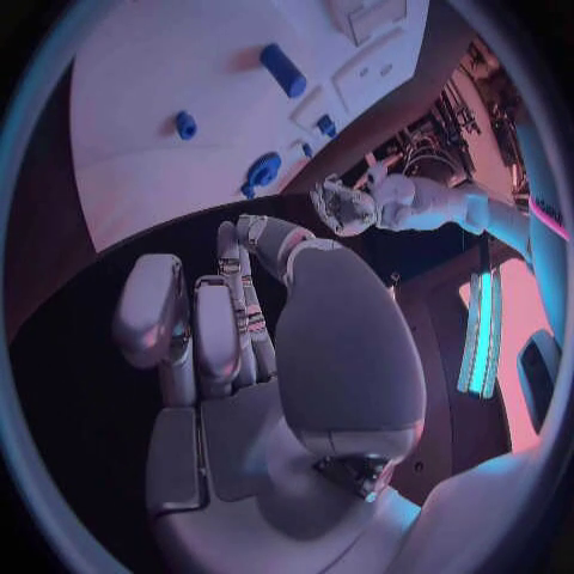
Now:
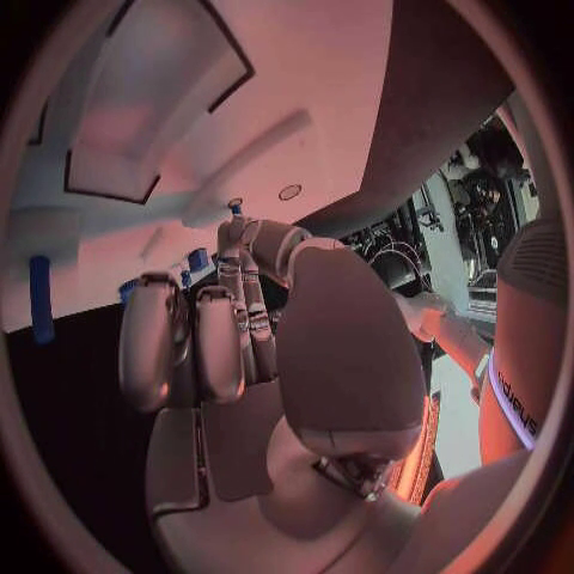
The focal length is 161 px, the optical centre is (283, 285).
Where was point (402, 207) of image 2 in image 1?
[440, 101]
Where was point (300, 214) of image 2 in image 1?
[380, 98]
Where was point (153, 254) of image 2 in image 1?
[298, 116]
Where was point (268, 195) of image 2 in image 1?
[376, 73]
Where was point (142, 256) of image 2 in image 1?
[290, 118]
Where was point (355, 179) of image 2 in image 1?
[413, 69]
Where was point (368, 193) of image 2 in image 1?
[418, 82]
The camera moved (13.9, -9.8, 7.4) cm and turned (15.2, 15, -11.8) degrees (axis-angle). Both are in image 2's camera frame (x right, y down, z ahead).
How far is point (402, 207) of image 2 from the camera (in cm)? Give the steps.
Match in image 1: (440, 101)
Lens distortion: too large to triangulate
Depth ≈ 47.6 cm
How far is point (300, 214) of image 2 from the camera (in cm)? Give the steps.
Match in image 1: (380, 98)
Lens distortion: too large to triangulate
Depth ≈ 22.3 cm
